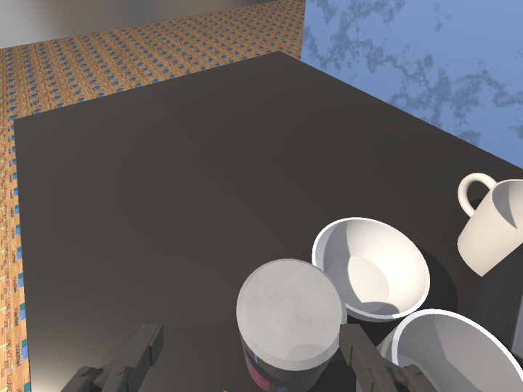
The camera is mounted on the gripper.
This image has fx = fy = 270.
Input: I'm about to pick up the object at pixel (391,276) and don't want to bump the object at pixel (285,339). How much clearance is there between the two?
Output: around 0.6 inches
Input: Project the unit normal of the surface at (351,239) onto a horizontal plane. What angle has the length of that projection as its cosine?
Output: around 27°
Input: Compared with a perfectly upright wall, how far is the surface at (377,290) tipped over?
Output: around 90°
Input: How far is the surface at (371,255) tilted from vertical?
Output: around 34°
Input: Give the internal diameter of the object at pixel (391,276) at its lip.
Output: around 4.1 inches
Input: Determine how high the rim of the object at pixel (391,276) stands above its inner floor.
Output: around 1.8 inches
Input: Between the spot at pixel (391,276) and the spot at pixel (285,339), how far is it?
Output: around 7.3 inches
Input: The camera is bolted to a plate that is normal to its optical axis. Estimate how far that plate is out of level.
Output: around 44°
